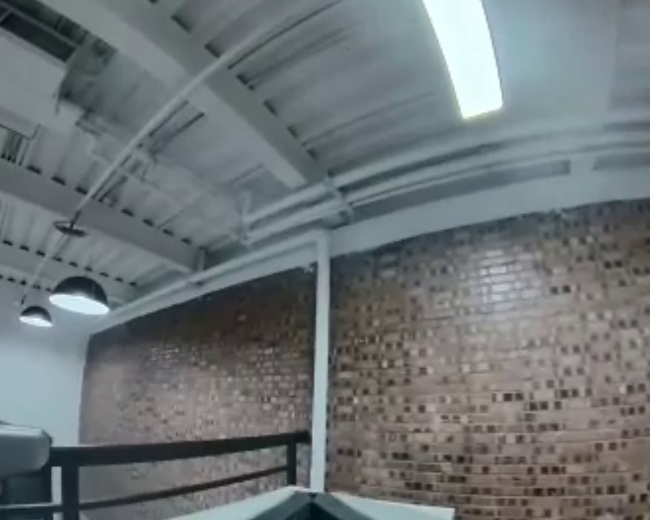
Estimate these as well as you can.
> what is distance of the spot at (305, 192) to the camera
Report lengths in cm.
That's 212.0 cm.
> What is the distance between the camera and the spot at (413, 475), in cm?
Its depth is about 148.7 cm.
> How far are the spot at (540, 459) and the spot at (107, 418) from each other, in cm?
Roughly 537.5 cm.
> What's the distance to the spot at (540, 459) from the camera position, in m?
It's roughly 1.206 m from the lens.
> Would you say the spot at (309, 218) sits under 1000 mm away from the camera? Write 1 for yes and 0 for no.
0
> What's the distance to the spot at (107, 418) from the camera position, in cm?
I'd estimate 355.3 cm.
